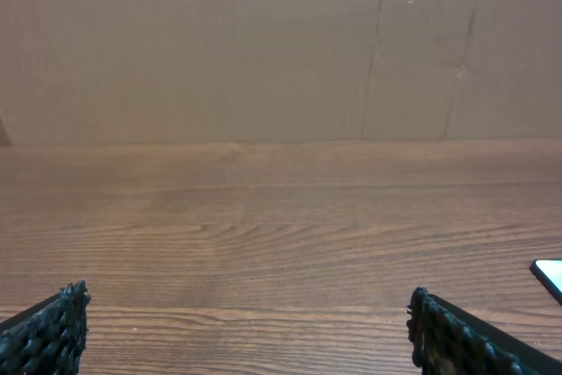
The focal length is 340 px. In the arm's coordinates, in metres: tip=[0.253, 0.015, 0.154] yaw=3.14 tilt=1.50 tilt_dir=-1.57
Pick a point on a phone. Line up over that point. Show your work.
Phone: pixel (558, 272)
Going straight down, the gripper lands: below the image
Gap right in the image ≈ 0.279 m
Gap up in the image ≈ 0.163 m
Image right, in the arm's axes = (cos(yaw), sin(yaw)) = (cos(3.14), sin(3.14)) = (-1.000, 0.002)
Image up, in the arm's axes = (-sin(yaw), cos(yaw)) = (-0.002, -1.000)
Move = gap right × image right + gap up × image up = 0.279 × (-1.000, 0.002) + 0.163 × (-0.002, -1.000) = (-0.279, -0.162) m
Target = tip + move = (0.253, 0.015) + (-0.279, -0.162) = (-0.026, -0.147) m
Length of the move = √((-0.279)² + (-0.162)²) = 0.323 m
Lined up before moving (within 0.02 m)? 0.323 ≥ 0.02, so no
